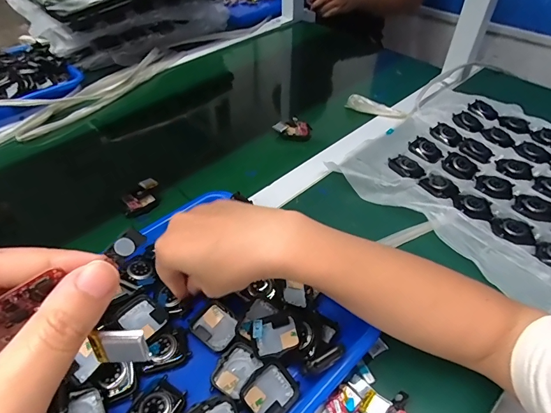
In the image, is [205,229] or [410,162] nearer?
[205,229]

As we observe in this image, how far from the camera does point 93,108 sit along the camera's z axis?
652mm

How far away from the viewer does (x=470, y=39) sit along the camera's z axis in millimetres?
632

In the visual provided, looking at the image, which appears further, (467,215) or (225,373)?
(467,215)

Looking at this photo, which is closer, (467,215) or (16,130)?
(467,215)

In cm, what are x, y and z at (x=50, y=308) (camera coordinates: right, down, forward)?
(-7.2, 3.3, 12.0)

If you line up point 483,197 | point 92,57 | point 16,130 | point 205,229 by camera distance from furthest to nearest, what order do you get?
point 92,57
point 16,130
point 483,197
point 205,229

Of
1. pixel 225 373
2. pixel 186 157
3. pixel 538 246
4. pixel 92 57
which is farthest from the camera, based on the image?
pixel 186 157

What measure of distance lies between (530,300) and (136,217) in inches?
17.83

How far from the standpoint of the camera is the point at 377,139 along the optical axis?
54.7cm

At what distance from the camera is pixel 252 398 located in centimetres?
29.7

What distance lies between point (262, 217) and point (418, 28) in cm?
115.3

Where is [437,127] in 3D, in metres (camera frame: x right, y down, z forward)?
(0.241, -0.117, 0.557)

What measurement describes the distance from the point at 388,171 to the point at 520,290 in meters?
0.204

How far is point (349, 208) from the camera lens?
48.4 centimetres

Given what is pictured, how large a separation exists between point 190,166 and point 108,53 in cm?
162.8

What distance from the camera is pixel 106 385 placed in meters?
0.300

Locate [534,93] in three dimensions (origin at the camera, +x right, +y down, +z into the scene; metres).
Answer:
(0.445, -0.195, 0.646)

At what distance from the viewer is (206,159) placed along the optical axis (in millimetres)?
2324

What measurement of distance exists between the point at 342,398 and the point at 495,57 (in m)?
1.100

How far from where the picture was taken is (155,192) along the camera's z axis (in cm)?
49.8

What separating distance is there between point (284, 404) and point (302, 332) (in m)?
0.057

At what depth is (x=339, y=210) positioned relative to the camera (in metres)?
0.485
